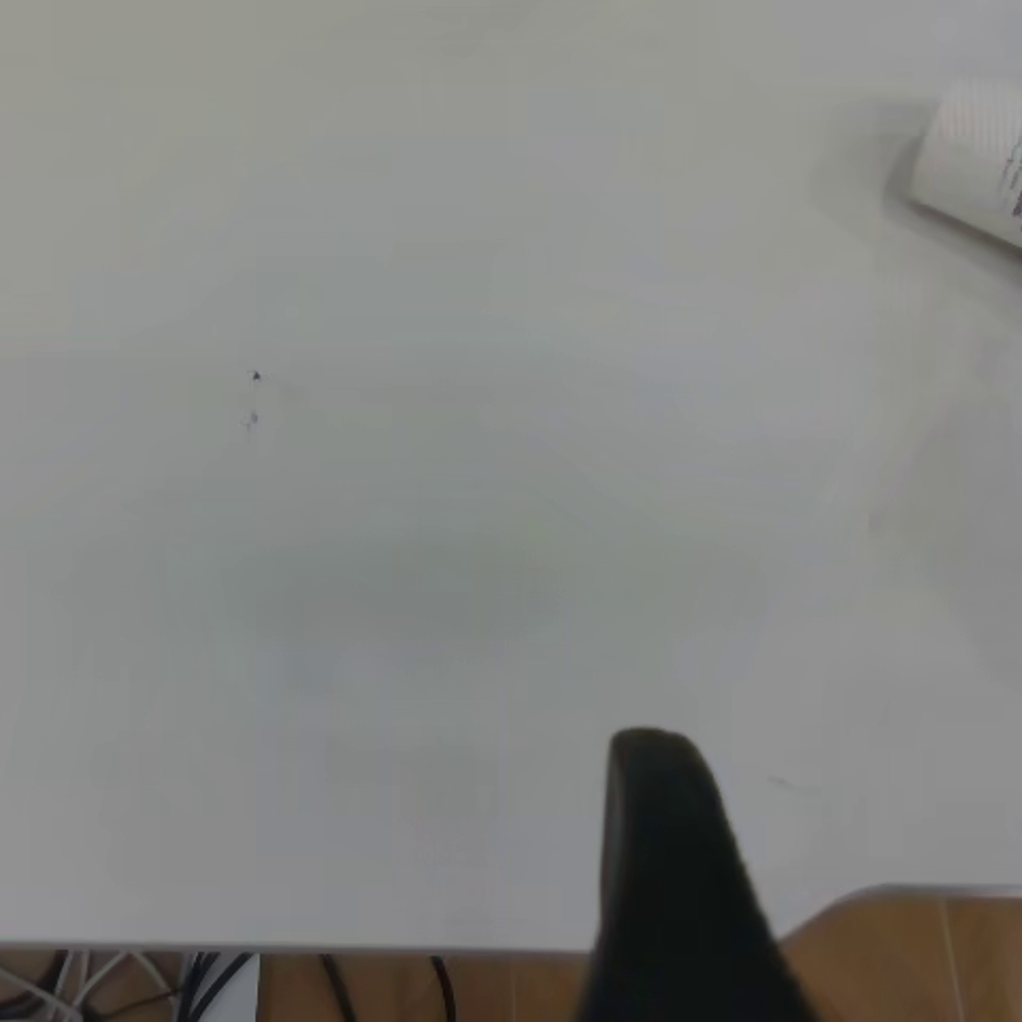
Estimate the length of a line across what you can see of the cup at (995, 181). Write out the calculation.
True span ≈ 6.1 cm
Opposite edges: (990, 236), (1005, 85)
Span in the image = √((1005 - 990)² + (236 - 85)²) = 152 px
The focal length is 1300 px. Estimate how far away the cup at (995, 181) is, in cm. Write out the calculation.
Distance = focal length × true span / span in the image = 1300 × 6.1 / 152 = 52.2 cm
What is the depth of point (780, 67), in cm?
63.0
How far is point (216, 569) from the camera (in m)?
0.523
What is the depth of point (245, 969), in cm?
118.6
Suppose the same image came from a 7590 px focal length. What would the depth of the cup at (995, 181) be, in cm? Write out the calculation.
Distance = focal length × true span / span in the image = 7590 × 6.1 / 152 = 304.6 cm
